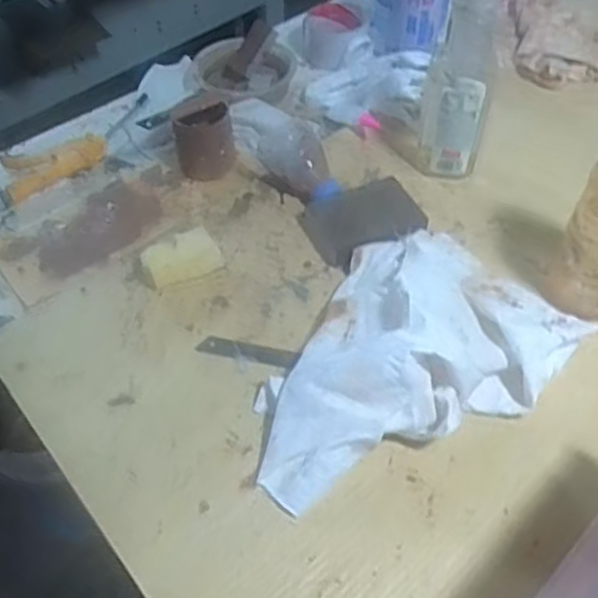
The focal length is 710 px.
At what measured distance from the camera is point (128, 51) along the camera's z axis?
1.697m

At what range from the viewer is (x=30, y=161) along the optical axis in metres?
0.774

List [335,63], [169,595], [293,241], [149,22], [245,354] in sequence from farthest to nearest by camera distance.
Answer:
[149,22] → [335,63] → [293,241] → [245,354] → [169,595]

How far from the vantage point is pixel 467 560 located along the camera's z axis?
0.514 m

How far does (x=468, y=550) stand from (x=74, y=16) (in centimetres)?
135.0

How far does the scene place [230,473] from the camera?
546 millimetres

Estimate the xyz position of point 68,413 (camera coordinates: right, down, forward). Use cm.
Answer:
(-18.9, 9.3, 57.7)

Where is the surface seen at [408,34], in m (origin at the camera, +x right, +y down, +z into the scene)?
(0.134, -0.323, 0.849)

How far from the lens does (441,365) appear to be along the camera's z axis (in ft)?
1.804

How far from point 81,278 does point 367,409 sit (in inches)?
12.30

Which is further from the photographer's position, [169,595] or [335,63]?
[335,63]

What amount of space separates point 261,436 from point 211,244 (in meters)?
0.197

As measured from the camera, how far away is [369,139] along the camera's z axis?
79.1 centimetres

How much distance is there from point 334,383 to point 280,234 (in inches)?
8.39

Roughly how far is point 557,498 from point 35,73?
126.0cm

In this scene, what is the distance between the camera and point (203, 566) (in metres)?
0.503

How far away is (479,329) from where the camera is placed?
22.93 inches

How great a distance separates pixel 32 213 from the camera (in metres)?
0.731

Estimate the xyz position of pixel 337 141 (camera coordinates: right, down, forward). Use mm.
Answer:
(42, -176, 779)

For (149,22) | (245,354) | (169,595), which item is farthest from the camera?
(149,22)

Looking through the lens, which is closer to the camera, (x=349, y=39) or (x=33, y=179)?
(x=33, y=179)

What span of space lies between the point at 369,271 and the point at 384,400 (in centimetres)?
14.8
